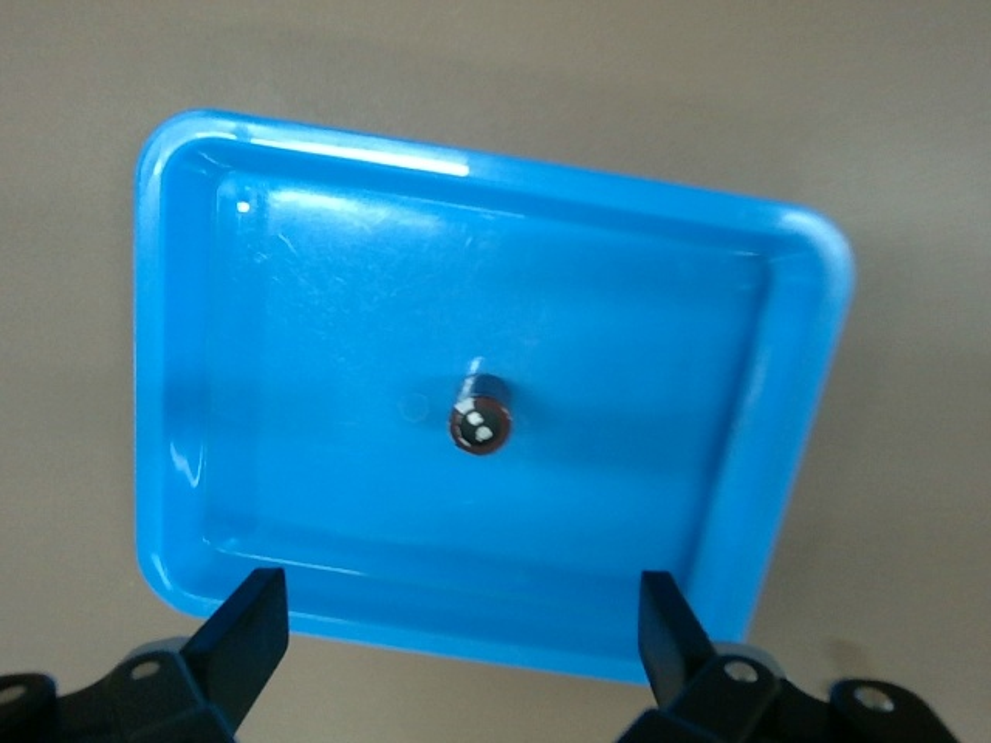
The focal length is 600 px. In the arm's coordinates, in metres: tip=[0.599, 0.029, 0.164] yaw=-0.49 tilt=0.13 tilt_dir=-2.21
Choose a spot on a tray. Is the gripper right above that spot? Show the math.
Tray: pixel (465, 163)
Spot straight below the gripper: (483, 451)
Gap right in the picture: about -0.005 m
Gap up in the picture: about 0.131 m
Picture right, in the arm's axes = (cos(yaw), sin(yaw)) = (cos(-0.49), sin(-0.49)) = (0.882, -0.471)
Picture up, in the arm's axes = (-sin(yaw), cos(yaw)) = (0.471, 0.882)
Move = gap right * picture right + gap up * picture up = -0.005 * (0.882, -0.471) + 0.131 * (0.471, 0.882) = (0.057, 0.118) m
Goal = tip + move = (0.599, 0.029) + (0.057, 0.118) = (0.656, 0.147) m
Length of the move = sqrt(0.057^2 + 0.118^2) = 0.131 m
Lined up (within 0.02 m)? 0.131 >= 0.02, so no
